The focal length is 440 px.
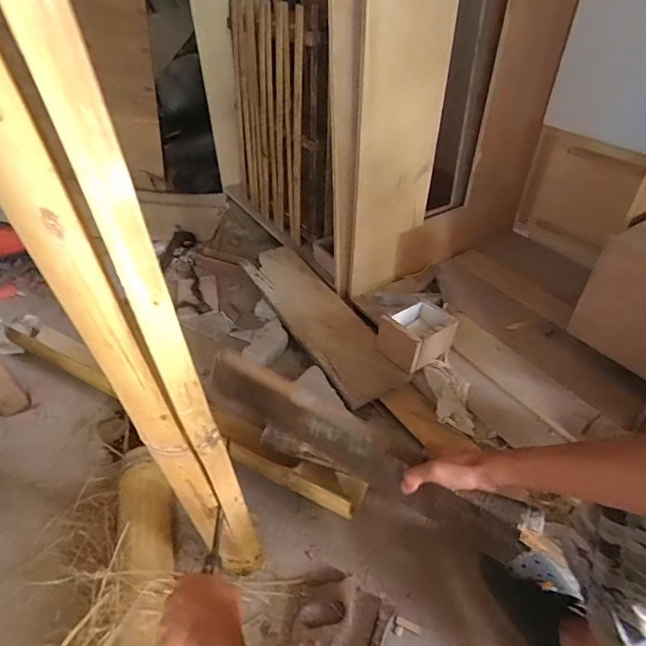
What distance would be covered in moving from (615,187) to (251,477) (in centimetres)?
131.6

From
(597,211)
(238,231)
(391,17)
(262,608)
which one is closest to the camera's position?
(262,608)

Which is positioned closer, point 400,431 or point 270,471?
point 270,471

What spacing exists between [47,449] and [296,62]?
113.5 cm

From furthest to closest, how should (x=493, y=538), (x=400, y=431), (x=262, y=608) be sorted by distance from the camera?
(x=400, y=431), (x=262, y=608), (x=493, y=538)

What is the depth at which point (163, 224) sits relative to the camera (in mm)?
1666

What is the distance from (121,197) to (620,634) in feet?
2.612

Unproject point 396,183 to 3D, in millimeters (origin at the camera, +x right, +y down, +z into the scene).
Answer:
(189, -361, 1129)

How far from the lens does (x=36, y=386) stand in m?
1.156

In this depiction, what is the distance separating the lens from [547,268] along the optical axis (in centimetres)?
162.6

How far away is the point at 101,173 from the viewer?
309mm

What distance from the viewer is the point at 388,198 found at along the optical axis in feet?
3.814

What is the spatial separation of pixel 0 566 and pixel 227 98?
1.518 m

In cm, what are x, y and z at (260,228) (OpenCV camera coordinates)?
(-23.2, -35.2, 162.8)

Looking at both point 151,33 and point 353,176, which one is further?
point 151,33

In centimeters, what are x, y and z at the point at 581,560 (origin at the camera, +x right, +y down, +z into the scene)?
(38.9, 35.7, 65.6)

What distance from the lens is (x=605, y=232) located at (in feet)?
4.761

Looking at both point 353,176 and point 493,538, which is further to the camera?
point 353,176

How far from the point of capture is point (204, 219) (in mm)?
1739

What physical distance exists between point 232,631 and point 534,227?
1.516 metres

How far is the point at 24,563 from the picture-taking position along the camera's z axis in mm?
835

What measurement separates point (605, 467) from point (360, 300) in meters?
0.893

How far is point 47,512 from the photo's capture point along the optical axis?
90.4cm
